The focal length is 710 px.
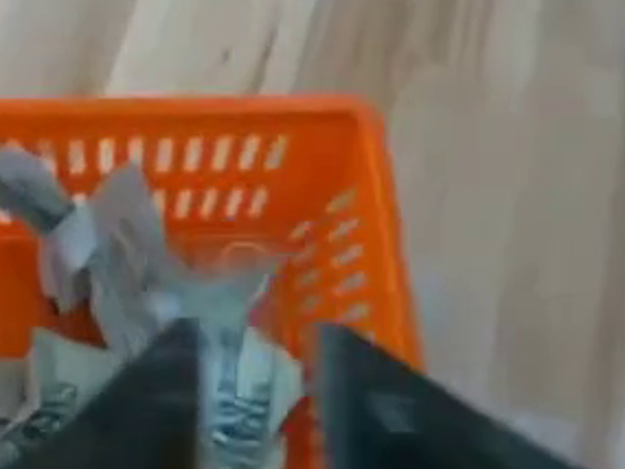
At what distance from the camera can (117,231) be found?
171 millimetres

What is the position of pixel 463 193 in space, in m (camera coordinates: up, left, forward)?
(0.013, -0.047, 0.236)

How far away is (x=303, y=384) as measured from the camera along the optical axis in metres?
0.197

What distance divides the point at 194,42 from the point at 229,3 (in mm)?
20

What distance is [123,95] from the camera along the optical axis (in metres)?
0.214

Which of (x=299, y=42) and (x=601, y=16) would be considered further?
(x=601, y=16)

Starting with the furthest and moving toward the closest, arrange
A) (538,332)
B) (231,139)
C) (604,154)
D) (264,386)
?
1. (604,154)
2. (538,332)
3. (264,386)
4. (231,139)

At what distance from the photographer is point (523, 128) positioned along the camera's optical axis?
25.0 centimetres

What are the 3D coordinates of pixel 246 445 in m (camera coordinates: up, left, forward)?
(-0.056, 0.018, 0.186)

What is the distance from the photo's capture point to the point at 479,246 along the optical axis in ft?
0.760

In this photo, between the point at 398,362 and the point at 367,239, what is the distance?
0.248ft

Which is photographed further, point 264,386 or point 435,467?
point 264,386

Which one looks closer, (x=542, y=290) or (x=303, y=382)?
(x=303, y=382)

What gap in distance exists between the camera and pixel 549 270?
0.236m

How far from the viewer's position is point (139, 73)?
0.713ft

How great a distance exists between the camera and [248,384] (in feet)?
0.625

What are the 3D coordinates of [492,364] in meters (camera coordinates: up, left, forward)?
(-0.039, -0.052, 0.221)

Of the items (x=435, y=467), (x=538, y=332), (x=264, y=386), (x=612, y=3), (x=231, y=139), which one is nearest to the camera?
(x=435, y=467)

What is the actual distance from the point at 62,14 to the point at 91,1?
0.034 feet

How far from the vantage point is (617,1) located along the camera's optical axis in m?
0.279

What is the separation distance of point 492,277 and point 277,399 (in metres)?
0.081

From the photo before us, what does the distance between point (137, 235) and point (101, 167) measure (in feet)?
0.066

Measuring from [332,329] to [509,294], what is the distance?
13.7cm
